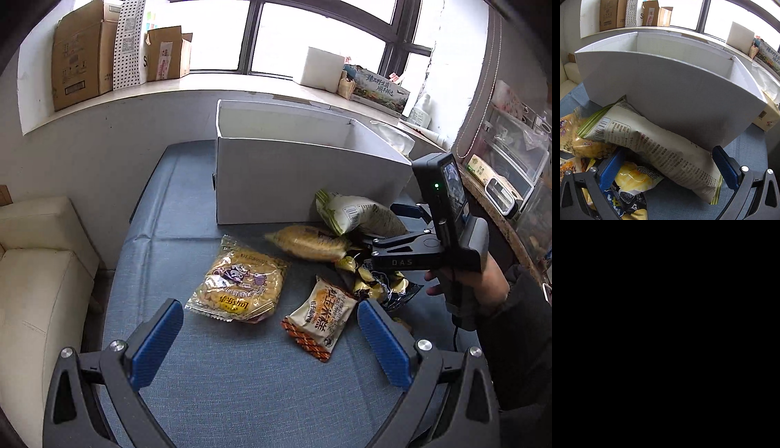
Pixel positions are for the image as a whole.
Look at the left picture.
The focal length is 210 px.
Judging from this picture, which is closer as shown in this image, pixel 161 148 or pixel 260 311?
pixel 260 311

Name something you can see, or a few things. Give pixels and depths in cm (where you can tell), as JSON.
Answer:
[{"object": "small orange-and-white snack packet", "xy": [319, 318], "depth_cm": 18.8}, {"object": "blue tablecloth", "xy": [242, 386], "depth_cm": 15.0}, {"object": "window sill", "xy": [214, 85]}]

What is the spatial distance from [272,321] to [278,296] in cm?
2.7

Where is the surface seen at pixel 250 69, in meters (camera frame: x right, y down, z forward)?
(-0.099, -0.764, 0.728)

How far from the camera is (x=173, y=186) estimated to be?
1.025ft

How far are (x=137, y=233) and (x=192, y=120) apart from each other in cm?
30.2

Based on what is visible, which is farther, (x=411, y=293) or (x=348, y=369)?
(x=411, y=293)

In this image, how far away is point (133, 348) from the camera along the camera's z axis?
6.2 cm

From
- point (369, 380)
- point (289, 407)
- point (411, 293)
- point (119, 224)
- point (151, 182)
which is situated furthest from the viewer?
point (119, 224)

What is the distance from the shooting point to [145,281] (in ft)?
0.65

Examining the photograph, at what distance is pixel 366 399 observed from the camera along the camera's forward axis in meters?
0.15

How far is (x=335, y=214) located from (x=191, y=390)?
0.759 feet

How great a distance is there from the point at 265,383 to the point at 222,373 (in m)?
0.04

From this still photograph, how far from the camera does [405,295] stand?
20.2 centimetres

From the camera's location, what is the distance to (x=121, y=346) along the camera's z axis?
0.06 meters

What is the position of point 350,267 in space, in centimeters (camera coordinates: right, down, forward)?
(8.6, 3.2, 22.1)

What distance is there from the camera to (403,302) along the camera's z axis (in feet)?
0.67

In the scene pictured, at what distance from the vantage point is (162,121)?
379mm
